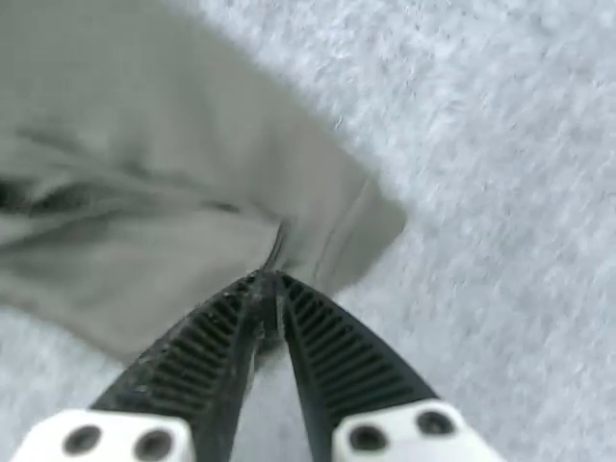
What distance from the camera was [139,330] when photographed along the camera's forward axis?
193 mm

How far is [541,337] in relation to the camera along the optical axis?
0.231 meters

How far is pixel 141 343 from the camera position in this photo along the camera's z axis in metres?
0.195

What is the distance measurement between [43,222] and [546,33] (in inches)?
8.80

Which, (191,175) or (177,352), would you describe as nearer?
(177,352)

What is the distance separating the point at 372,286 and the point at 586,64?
138 mm

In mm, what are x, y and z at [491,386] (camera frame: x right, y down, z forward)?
(101, 86, 234)

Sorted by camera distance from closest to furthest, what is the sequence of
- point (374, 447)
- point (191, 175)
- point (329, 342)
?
point (374, 447), point (329, 342), point (191, 175)

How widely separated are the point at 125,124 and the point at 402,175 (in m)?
0.118

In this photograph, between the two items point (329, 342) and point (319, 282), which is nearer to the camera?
point (329, 342)

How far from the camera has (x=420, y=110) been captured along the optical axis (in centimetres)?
18.9

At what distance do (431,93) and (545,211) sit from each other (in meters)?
0.082

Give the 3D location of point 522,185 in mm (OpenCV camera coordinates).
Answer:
(103, -18, 206)

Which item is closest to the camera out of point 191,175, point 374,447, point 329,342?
point 374,447

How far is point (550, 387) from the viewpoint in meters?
0.240

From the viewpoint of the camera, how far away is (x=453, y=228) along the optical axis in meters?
0.207

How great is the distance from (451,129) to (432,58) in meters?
0.032

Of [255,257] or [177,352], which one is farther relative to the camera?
[255,257]

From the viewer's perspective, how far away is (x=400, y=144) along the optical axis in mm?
192

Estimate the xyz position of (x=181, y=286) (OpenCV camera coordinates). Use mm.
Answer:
(-53, 27, 191)

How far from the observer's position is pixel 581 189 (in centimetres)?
21.1

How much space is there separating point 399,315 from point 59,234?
0.156 meters

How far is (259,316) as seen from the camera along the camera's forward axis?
0.396 feet
